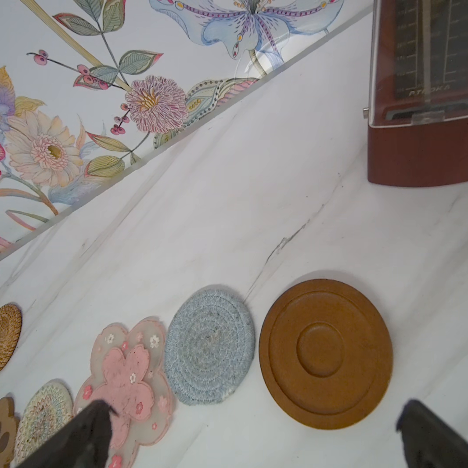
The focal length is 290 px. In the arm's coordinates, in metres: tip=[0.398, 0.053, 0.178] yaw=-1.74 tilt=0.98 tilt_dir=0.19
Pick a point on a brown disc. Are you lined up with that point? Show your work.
Brown disc: at (325, 343)
Spot straight below the gripper: (343, 401)
Gap right in the picture ~ -0.009 m
Gap up in the picture ~ 0.041 m
Picture right, in the arm's axes = (cos(yaw), sin(yaw)) = (cos(-1.74), sin(-1.74)) = (-0.168, -0.986)
Picture up, in the arm's axes = (-sin(yaw), cos(yaw)) = (0.986, -0.168)
Move = gap right * picture right + gap up * picture up = -0.009 * (-0.168, -0.986) + 0.041 * (0.986, -0.168) = (0.042, 0.002) m
Target = tip + move = (0.398, 0.053) + (0.042, 0.002) = (0.440, 0.055) m
Distance to move = sqrt(0.042**2 + 0.002**2) = 0.042 m
Lined up (within 0.02 m)? 0.042 >= 0.02, so no
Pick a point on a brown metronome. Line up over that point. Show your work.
Brown metronome: at (437, 52)
Spot straight below the gripper: (343, 401)
Gap right in the picture ~ 0.097 m
Gap up in the picture ~ 0.180 m
Picture right, in the arm's axes = (cos(yaw), sin(yaw)) = (cos(-1.74), sin(-1.74)) = (-0.168, -0.986)
Picture up, in the arm's axes = (-sin(yaw), cos(yaw)) = (0.986, -0.168)
Move = gap right * picture right + gap up * picture up = 0.097 * (-0.168, -0.986) + 0.180 * (0.986, -0.168) = (0.161, -0.126) m
Target = tip + move = (0.398, 0.053) + (0.161, -0.126) = (0.559, -0.073) m
Distance to move = sqrt(0.161**2 + (-0.126)**2) = 0.204 m
Lined up to begin with (within 0.02 m)? 0.204 >= 0.02, so no
